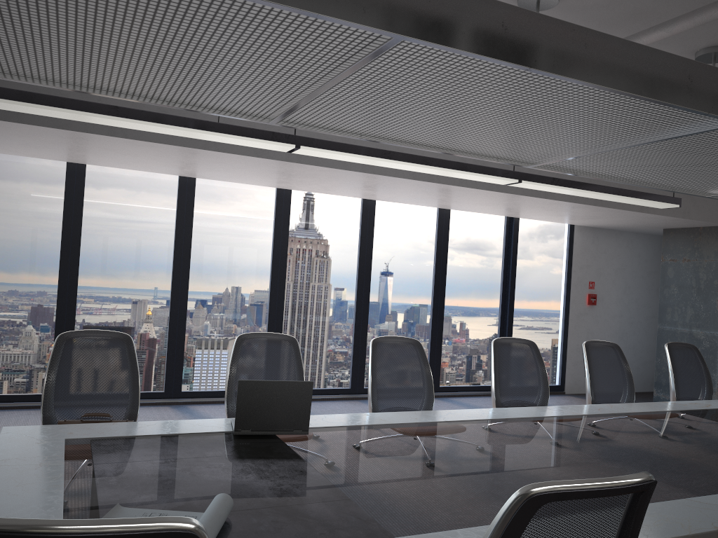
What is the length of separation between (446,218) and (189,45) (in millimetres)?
6628

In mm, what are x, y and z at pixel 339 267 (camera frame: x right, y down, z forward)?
(-244, -22, 7879)

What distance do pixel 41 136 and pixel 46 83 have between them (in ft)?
8.95

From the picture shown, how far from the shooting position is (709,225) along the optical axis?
27.1 ft

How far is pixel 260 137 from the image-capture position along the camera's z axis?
14.2ft

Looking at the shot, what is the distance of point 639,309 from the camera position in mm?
10008

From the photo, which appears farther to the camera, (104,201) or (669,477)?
(104,201)

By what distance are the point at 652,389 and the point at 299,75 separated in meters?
9.65

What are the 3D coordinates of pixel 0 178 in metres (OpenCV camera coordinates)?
(-3.63, -0.91, 6.29)

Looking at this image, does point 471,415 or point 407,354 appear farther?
point 407,354

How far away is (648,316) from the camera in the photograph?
33.1ft

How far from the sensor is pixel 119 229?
6772mm

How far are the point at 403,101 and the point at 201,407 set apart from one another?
5199 millimetres

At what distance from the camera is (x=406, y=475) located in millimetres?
2581

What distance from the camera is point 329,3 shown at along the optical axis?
1780 millimetres

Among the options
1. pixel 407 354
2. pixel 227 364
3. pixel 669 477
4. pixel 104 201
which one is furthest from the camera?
pixel 227 364

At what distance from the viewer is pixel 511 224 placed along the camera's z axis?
8992mm

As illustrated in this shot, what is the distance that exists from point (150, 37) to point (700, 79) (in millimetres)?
2073

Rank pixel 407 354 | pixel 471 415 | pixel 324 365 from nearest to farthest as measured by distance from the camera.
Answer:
pixel 471 415 < pixel 407 354 < pixel 324 365

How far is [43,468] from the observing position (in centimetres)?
236

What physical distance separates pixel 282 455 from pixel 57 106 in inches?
102

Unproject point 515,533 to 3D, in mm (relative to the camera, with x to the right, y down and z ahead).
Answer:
(328, 556, 1306)

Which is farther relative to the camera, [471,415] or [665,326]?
[665,326]
